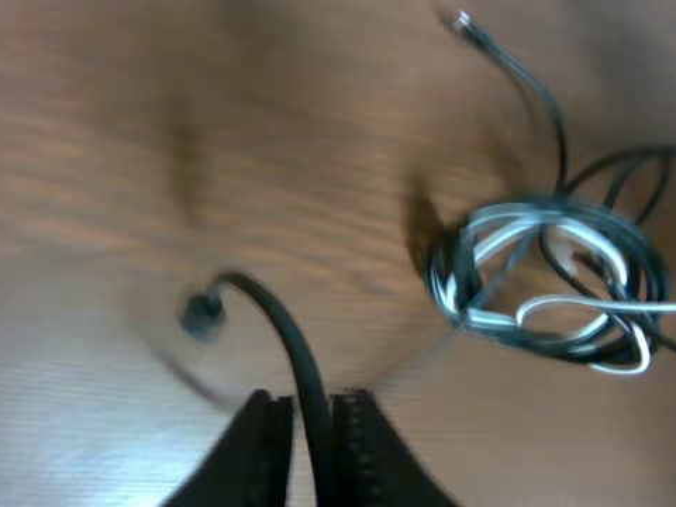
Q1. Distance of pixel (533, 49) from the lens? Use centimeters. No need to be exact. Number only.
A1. 34

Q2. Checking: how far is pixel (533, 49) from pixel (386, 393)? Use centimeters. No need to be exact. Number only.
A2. 26

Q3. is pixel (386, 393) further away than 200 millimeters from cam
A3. Yes.

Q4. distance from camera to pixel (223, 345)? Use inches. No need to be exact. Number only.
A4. 10

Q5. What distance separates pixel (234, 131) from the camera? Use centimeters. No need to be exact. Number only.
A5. 25

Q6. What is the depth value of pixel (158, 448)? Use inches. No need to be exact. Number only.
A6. 9

